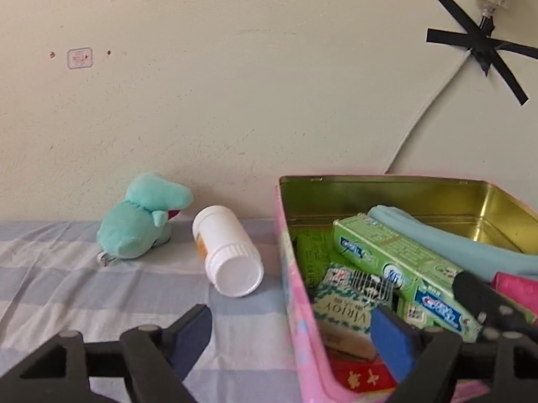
Question: The teal plush toy stays put; if you carried the white bottle there, would you move it right or left across the image?
Answer: left

Question: Is the white bottle less than 8.3 centimeters wide from edge to edge? (Y/N)
Answer: Y

